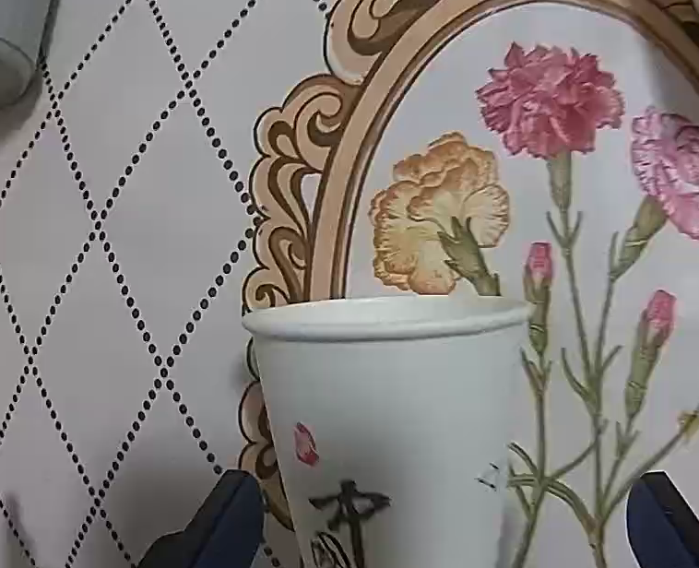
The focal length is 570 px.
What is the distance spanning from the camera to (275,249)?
190mm

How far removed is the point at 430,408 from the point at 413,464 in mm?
13

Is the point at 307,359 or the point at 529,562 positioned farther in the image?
the point at 529,562

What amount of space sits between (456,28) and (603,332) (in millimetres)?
116

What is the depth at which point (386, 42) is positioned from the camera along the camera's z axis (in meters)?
0.19

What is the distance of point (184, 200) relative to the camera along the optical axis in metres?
0.20

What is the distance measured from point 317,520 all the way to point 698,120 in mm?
177

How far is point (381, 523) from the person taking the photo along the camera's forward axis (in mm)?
118

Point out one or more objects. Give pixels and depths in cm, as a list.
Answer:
- upright white cup (389, 468): 11.6 cm

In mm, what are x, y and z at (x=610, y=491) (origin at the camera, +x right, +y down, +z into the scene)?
(84, 68, 163)

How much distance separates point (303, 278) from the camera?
187 mm

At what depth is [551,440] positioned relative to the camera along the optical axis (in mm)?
169

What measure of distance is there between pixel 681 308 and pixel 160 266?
0.18m

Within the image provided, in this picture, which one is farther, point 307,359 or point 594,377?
point 594,377

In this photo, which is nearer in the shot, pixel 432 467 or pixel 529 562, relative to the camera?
pixel 432 467

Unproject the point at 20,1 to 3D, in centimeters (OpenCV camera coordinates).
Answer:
(-13.4, -11.2, 17.8)

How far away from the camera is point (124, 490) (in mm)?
195

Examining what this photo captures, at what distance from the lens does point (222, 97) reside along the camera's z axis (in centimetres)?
19.8
